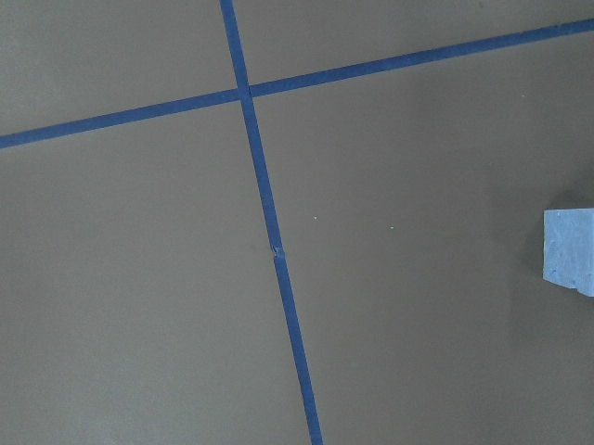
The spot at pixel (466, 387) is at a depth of 15.2 in.
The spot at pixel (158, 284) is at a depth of 14.6 in.
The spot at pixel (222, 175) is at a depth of 14.4 in.
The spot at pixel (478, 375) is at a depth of 15.1 in.
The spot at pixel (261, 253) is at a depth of 14.6 in.
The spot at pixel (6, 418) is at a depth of 14.9 in.
